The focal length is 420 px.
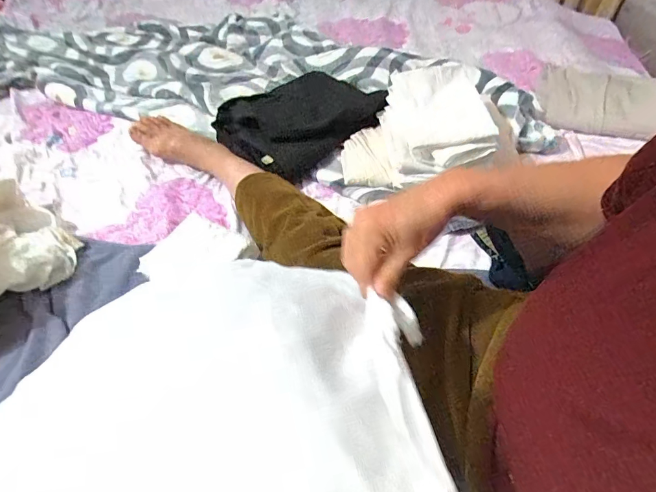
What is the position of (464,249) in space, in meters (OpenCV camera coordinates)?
(0.220, 0.006, 0.673)

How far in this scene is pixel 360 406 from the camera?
0.294m

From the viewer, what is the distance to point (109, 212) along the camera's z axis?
760 millimetres

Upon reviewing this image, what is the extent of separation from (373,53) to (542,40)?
52.3 centimetres

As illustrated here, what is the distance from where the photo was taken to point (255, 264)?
1.545 ft

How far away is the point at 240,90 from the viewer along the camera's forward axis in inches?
38.70

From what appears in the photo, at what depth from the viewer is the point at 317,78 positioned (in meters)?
0.942

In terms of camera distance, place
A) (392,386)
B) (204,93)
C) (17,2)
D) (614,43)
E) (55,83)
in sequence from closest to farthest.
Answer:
(392,386) → (204,93) → (55,83) → (614,43) → (17,2)

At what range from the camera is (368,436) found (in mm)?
279

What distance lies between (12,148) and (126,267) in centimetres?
44.8

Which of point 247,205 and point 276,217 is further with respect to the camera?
point 247,205

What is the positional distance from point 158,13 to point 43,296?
1.099 meters

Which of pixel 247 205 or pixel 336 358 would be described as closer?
pixel 336 358

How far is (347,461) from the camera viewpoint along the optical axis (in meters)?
0.269

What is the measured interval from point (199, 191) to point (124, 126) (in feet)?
0.860

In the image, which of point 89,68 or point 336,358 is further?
point 89,68

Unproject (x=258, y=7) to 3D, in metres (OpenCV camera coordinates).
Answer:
(-0.208, -0.709, 1.235)

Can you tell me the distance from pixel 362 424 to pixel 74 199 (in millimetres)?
748

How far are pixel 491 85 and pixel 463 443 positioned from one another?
2.382 ft

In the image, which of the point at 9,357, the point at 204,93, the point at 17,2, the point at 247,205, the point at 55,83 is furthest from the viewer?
the point at 17,2

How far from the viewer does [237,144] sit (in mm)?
814

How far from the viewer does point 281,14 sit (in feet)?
3.790

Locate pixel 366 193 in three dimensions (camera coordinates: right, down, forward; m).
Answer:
(0.069, -0.092, 0.737)
